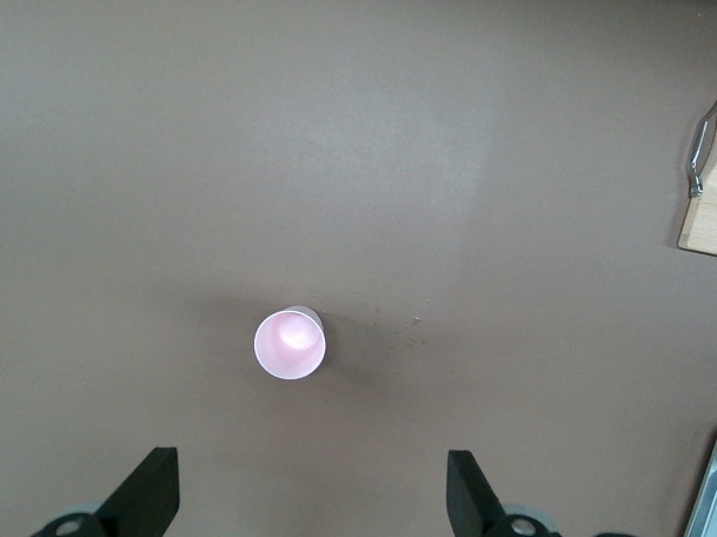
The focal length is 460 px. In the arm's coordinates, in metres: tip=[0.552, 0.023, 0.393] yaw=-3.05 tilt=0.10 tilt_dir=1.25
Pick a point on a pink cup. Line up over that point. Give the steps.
Pink cup: pixel (289, 340)
Going straight down, the gripper lands at: (348, 280)
Offset right in the image ≈ -0.075 m
Offset up in the image ≈ -0.073 m
Image right, in the arm's axes = (cos(yaw), sin(yaw)) = (cos(-3.05), sin(-3.05)) = (-0.996, -0.091)
Image up, in the arm's axes = (-sin(yaw), cos(yaw)) = (0.091, -0.996)
Move = offset right × image right + offset up × image up = -0.075 × (-0.996, -0.091) + (-0.073) × (0.091, -0.996) = (0.068, 0.080) m
Target = tip + move = (0.552, 0.023) + (0.068, 0.080) = (0.620, 0.103) m
Length of the move = √(0.068² + 0.080²) = 0.105 m
Already lined up (within 0.02 m)? 0.105 ≥ 0.02, so no
